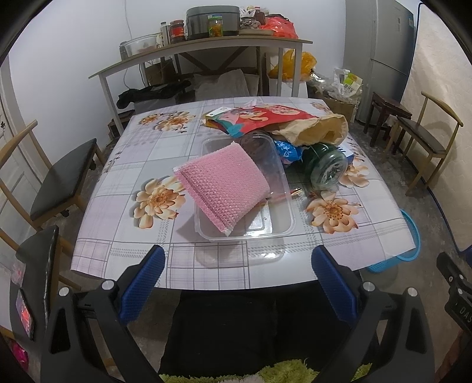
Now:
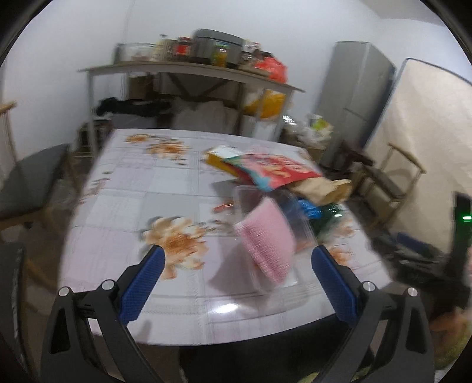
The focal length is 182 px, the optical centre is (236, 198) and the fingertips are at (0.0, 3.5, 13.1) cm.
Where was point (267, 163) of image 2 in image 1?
[251, 112]
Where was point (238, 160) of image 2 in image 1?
[221, 115]
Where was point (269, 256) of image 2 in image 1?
[210, 199]
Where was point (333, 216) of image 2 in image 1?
[325, 156]
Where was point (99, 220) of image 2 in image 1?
[105, 191]
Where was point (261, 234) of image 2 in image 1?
[200, 176]
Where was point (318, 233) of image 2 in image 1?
[309, 178]
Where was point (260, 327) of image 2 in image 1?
[218, 279]
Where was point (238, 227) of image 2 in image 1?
[176, 172]
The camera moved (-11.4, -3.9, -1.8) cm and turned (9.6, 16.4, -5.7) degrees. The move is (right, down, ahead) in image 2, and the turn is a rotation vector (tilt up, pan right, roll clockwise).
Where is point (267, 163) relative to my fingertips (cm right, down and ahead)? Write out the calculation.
Same point in image 1: (251, 112)
Lens distortion: small
Without the rotation = (251, 112) rotated by (-9.6, -16.4, 5.7) degrees = (206, 146)
Shift in x = 206 - 267 = -61 px
Pixels from centre = 206 - 236 = -30 px
Depth = (focal length × move right - pixels from centre × move ahead) / shift = (182 × (-11.4) - (-30) × (-1.8)) / (-61) = (-2074.8 - 54) / (-61) = -2128.8 / (-61) = 34.9 cm
Right of the camera ≈ 6.1 cm
Down from the camera ≈ -7.0 cm
From the fingertips = (right, down, depth) - fingertips = (6.1, -7.0, 34.9) - (0.0, 3.5, 13.1) = (6.1, -10.5, 21.8) cm
Is that point where the fingertips would close? no
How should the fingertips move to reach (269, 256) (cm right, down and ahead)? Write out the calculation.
Same point in image 1: (210, 199)
Lens distortion: small
Without the rotation = (210, 199) rotated by (-9.6, -16.4, 5.7) degrees = (150, 226)
Shift in x = 150 - 269 = -119 px
Pixels from centre = 150 - 236 = -86 px
Depth = (focal length × move right - pixels from centre × move ahead) / shift = (182 × (-11.4) - (-86) × (-1.8)) / (-119) = (-2074.8 - 154.8) / (-119) = -2229.6 / (-119) = 18.7 cm
Right of the camera ≈ 3.6 cm
Down from the camera ≈ 6.2 cm
From the fingertips = (right, down, depth) - fingertips = (3.6, 6.2, 18.7) - (0.0, 3.5, 13.1) = (3.6, 2.7, 5.6) cm
Is that point where the fingertips would close? no
